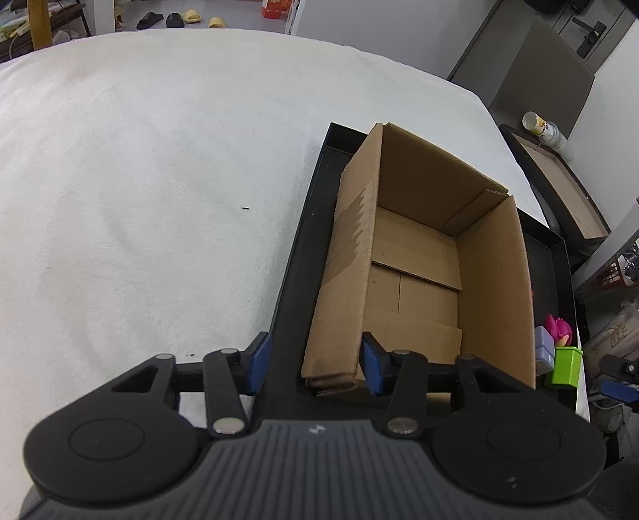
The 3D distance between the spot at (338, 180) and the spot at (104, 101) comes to 34.7 centimeters.
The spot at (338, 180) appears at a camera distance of 30.0 centimeters.
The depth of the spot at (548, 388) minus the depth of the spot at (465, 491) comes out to 23.4 centimeters.
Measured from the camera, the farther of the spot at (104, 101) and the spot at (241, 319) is the spot at (104, 101).
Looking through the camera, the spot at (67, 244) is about 19.6 centimeters away.
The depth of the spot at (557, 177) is 62.2 centimeters.
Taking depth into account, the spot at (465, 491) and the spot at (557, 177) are 94.4 centimeters apart.
